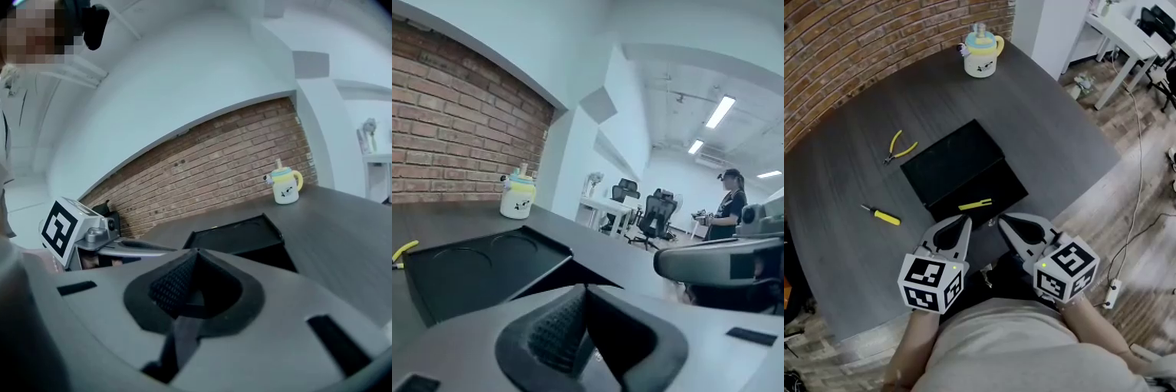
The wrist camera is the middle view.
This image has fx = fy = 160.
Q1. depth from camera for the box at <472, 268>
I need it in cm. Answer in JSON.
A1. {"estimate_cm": 16.7}

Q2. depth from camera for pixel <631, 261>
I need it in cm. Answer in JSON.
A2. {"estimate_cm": 48.7}

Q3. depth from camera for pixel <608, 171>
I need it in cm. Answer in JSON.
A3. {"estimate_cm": 271.7}

